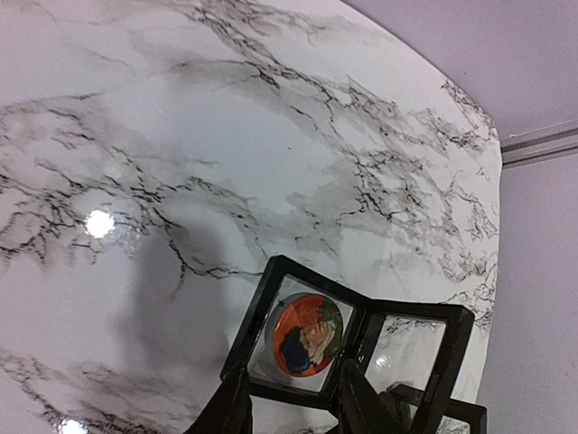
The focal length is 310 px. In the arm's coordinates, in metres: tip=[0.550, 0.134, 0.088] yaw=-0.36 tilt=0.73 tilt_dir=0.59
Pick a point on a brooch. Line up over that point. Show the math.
Brooch: at (305, 336)
Where the gripper would land: (246, 342)
Gap right in the picture ≈ 0.026 m
Gap up in the picture ≈ 0.001 m
Picture right, in the arm's axes = (cos(yaw), sin(yaw)) = (cos(-0.36), sin(-0.36)) = (0.936, -0.352)
Picture up, in the arm's axes = (-sin(yaw), cos(yaw)) = (0.352, 0.936)
Move = gap right × picture right + gap up × picture up = 0.026 × (0.936, -0.352) + 0.001 × (0.352, 0.936) = (0.025, -0.008) m
Goal = tip + move = (0.550, 0.134) + (0.025, -0.008) = (0.575, 0.126) m
Distance to move = √(0.025² + (-0.008)²) = 0.026 m
Lined up already (within 0.02 m)? 0.026 ≥ 0.02, so no
